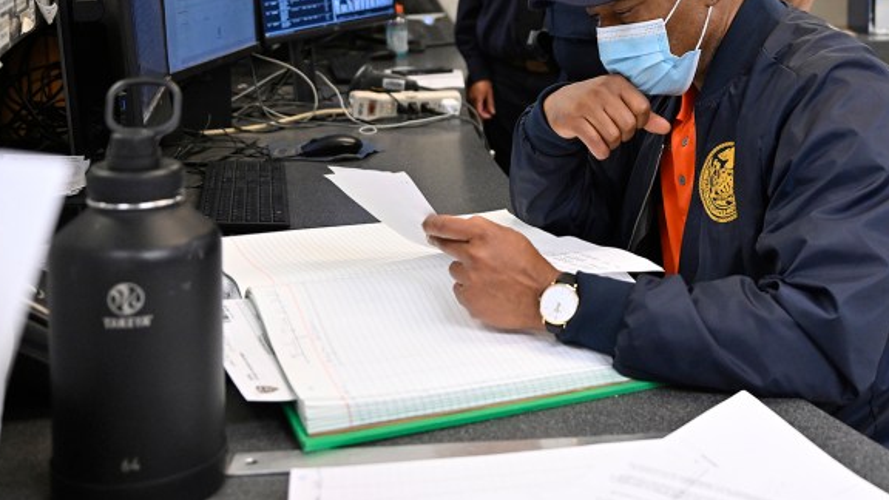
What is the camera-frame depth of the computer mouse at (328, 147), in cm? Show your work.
Edges: (300, 149), (363, 143)
True span across the view ≈ 11.9 cm
Apparent span = √((363 − 300)² + (149 − 143)²) = 63 px
Focal length ≈ 1220 px
Depth = focal length × true span / apparent span = 1220 × 11.9 / 63 = 230.4 cm
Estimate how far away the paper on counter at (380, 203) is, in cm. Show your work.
Edges: (335, 167), (432, 245)
True span across the view ≈ 15.1 cm
Apparent span = √((432 − 335)² + (245 − 167)²) = 124 px
Depth = focal length × true span / apparent span = 1220 × 15.1 / 124 = 148.6 cm
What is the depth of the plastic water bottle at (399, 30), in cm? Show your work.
Edges: (395, 3), (399, 57)
True span across the view ≈ 16.8 cm
Apparent span = √((399 − 395)² + (57 − 3)²) = 54 px
Depth = focal length × true span / apparent span = 1220 × 16.8 / 54 = 379.6 cm
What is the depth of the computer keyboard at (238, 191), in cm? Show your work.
Edges: (197, 195), (288, 195)
True span across the view ≈ 13.5 cm
Apparent span = 288 − 197 = 91 px
Depth = focal length × true span / apparent span = 1220 × 13.5 / 91 = 181.0 cm
